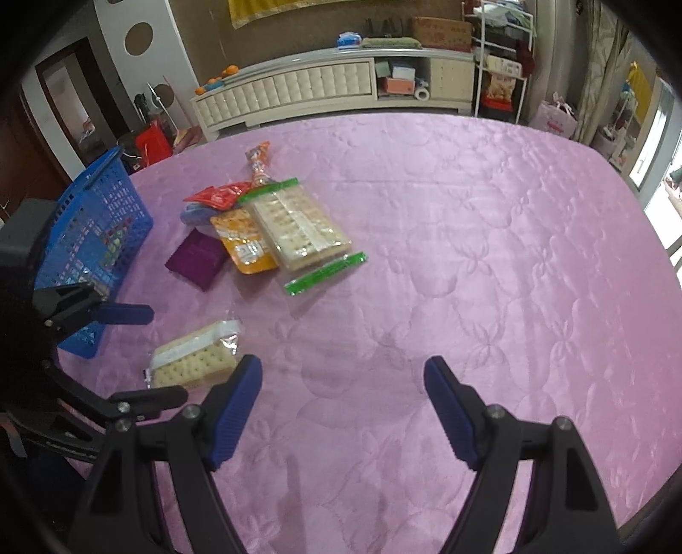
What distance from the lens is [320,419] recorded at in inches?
5.82

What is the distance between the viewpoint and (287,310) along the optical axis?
0.625 ft

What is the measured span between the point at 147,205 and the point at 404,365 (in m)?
0.439

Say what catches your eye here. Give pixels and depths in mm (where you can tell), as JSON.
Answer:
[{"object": "long white cabinet", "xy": [299, 90], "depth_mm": 1134}, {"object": "small clear-wrapped cracker pack", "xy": [192, 367]}, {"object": "blue mesh basket", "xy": [98, 222]}]

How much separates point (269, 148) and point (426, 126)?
0.232 metres

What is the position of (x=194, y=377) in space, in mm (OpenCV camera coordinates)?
(-106, 63, 159)

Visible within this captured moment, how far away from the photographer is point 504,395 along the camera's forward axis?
0.443 feet

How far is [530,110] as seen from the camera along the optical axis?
0.967 metres

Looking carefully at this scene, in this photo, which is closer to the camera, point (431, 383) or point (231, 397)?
point (231, 397)

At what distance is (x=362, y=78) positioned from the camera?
106.8cm

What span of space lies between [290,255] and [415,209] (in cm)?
12.2

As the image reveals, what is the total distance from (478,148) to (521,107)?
1.448 metres

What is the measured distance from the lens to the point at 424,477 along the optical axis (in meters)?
0.119

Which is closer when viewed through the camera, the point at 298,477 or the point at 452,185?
the point at 298,477

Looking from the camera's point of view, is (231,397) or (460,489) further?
(460,489)

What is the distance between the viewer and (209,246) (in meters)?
0.234

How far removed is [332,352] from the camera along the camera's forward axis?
17.0cm

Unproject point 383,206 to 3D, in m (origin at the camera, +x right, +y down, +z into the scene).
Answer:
(0.039, -0.078, 0.234)
